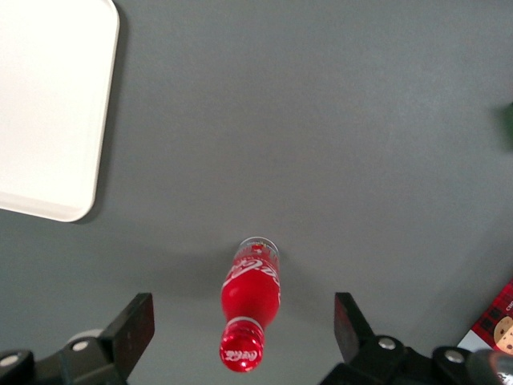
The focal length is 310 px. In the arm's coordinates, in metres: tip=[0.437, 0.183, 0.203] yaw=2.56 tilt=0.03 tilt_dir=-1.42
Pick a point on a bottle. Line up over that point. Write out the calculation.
Bottle: at (250, 306)
Going straight down, the gripper lands at: (256, 218)
Gap right in the image ≈ 0.000 m
Gap up in the image ≈ -0.040 m
Image right, in the arm's axes = (cos(yaw), sin(yaw)) = (cos(2.56), sin(2.56)) = (-0.836, 0.549)
Image up, in the arm's axes = (-sin(yaw), cos(yaw)) = (-0.549, -0.836)
Move = gap right × image right + gap up × image up = 0.000 × (-0.836, 0.549) + (-0.040) × (-0.549, -0.836) = (0.022, 0.033) m
Goal = tip + move = (0.437, 0.183) + (0.022, 0.033) = (0.459, 0.216) m
Length of the move = √(0.022² + 0.033²) = 0.040 m
Lined up already (within 0.02 m)? 0.040 ≥ 0.02, so no
